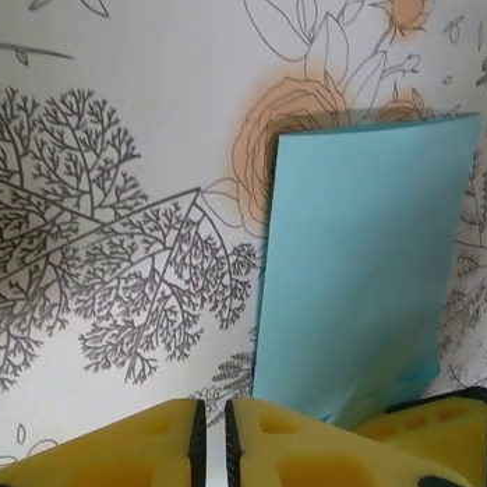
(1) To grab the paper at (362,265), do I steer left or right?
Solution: Hmm, right.
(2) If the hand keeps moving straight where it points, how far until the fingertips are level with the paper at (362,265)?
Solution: That'd be 7.7 cm.
